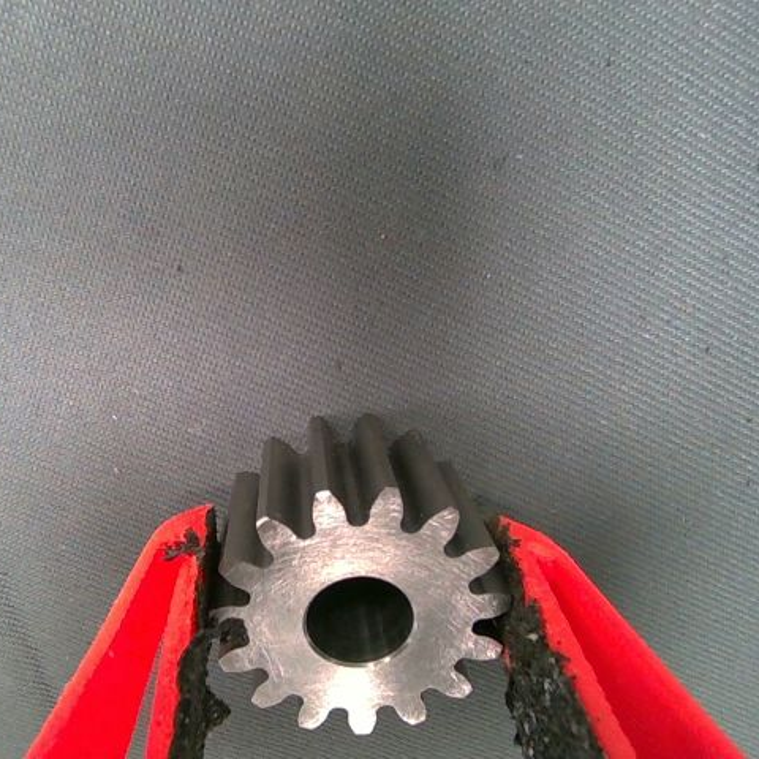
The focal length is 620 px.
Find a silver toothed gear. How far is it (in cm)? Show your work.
Position in the image: (361, 549)
Endpoints: (222, 557), (505, 593)
Apparent size = sqrt((505 - 222)^2 + (593 - 557)^2) = 285 px
Physical size: about 3.7 cm
Distance from the camera = focal length * physical size / apparent size = 620 * 3.7 / 285 = 8.0 cm
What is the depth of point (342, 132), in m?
0.087
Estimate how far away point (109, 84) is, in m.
0.085
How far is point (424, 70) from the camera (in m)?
0.085
